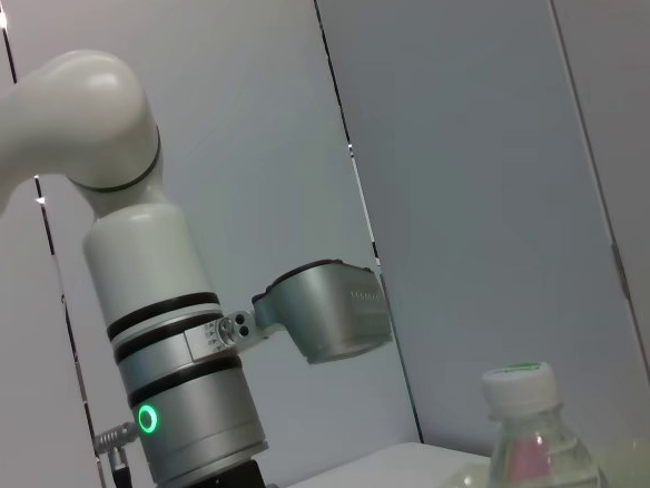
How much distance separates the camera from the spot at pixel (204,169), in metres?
approx. 0.866 m
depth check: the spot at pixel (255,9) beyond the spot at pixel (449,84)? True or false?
true
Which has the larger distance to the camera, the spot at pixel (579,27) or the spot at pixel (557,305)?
the spot at pixel (557,305)
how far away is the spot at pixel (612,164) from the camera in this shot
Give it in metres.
approx. 0.561 m
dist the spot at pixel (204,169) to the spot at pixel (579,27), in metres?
approx. 0.483 m
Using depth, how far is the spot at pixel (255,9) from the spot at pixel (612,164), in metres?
approx. 0.557 m
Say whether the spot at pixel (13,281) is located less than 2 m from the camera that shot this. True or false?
true
